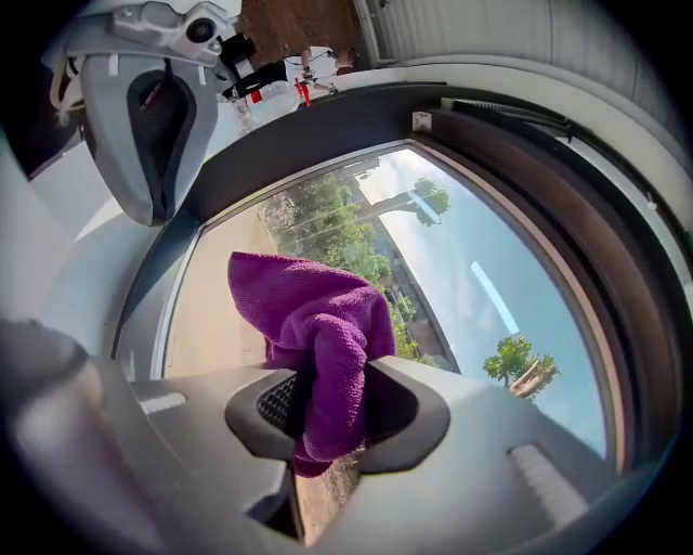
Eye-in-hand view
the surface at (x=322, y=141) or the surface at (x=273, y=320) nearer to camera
surface at (x=273, y=320)
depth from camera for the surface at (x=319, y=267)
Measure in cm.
10.2
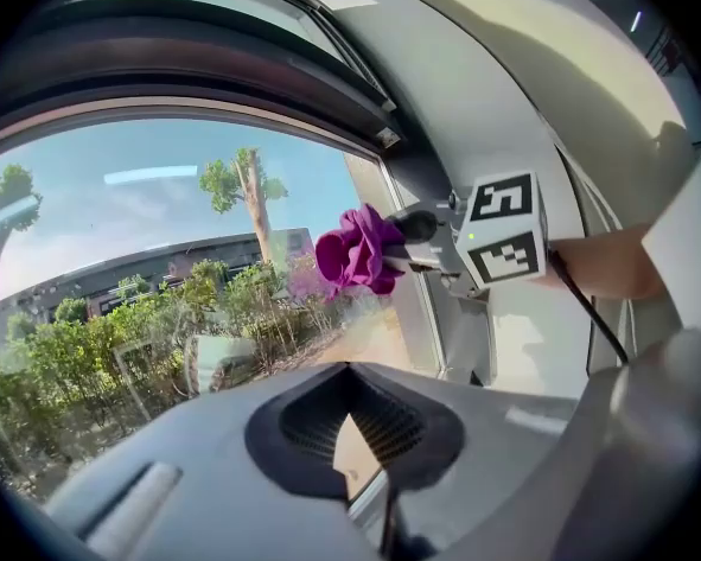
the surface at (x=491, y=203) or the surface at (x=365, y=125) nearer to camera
surface at (x=491, y=203)
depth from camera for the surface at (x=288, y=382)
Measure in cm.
7.7
